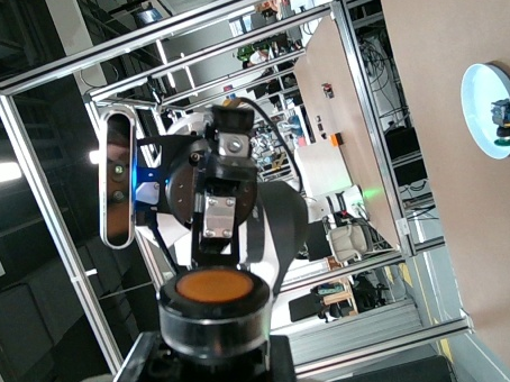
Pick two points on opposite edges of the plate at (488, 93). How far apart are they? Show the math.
True size ≈ 17.5 cm
Edges: (481, 64), (504, 156)
Size in the image = √((504 - 481)² + (156 - 64)²) = 95 px
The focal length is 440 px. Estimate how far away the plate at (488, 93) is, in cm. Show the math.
Distance = focal length · true size / size in the image = 440 · 17.5 / 95 = 81.1 cm
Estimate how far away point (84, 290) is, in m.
1.428
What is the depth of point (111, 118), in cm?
30.1
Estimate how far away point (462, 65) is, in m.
0.895
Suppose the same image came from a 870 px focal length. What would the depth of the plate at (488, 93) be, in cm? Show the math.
Distance = focal length · true size / size in the image = 870 · 17.5 / 95 = 160.3 cm
